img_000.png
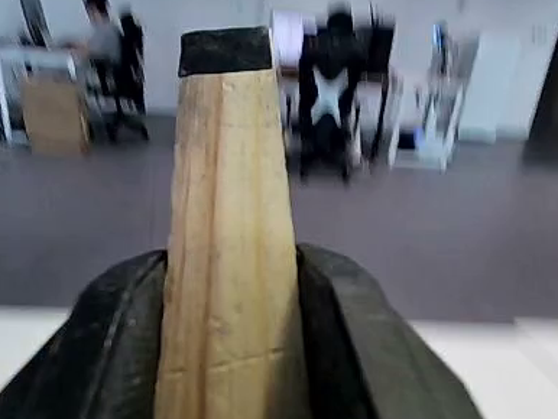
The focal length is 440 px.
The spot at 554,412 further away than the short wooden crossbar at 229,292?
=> yes
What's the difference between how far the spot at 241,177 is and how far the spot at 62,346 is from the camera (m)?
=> That's about 0.027 m.
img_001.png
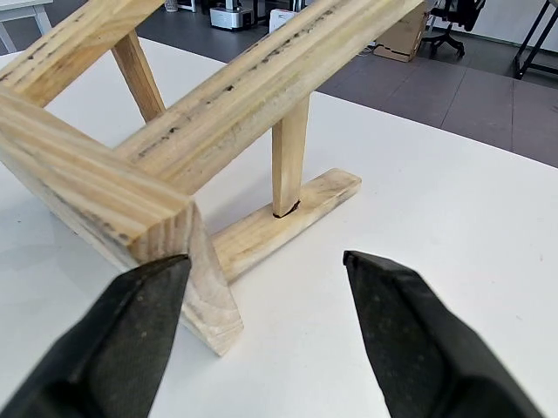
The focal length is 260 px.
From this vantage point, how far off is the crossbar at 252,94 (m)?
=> Its depth is about 0.137 m.
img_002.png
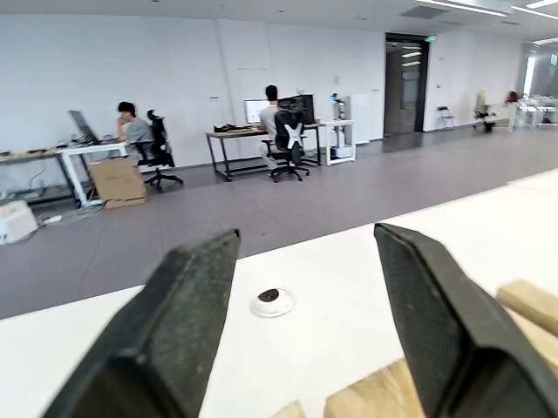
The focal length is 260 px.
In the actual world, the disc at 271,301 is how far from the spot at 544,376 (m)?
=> Approximately 0.345 m.
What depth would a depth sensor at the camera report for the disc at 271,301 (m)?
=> Maybe 0.372 m.
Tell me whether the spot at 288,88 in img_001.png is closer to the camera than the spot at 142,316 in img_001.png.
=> no
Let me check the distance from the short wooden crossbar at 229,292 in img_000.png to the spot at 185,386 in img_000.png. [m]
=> They're about 0.017 m apart.
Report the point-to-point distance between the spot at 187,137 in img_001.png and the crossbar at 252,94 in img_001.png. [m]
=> Straight line: 0.041 m.
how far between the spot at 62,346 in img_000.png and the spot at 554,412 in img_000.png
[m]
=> The distance is about 0.398 m.
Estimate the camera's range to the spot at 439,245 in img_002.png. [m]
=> Estimated at 0.070 m.
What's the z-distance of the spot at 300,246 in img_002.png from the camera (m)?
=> Around 0.502 m.
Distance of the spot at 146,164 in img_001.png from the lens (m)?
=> It's about 0.127 m away.
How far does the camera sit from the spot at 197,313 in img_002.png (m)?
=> Somewhere near 0.066 m.
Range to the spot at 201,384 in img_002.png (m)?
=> That's 0.067 m.
